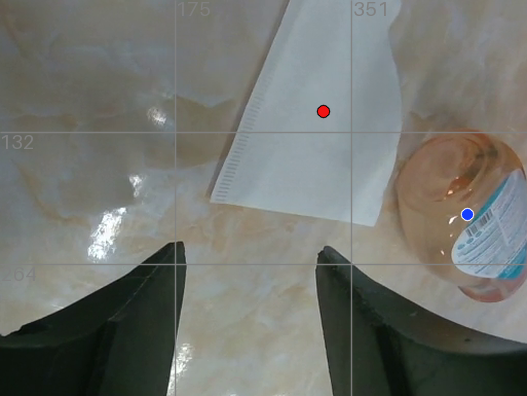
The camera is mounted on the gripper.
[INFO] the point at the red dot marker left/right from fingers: Right by 3.6 cm
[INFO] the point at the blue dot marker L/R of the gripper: Right
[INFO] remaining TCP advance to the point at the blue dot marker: 5.7 cm
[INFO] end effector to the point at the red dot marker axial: 7.8 cm
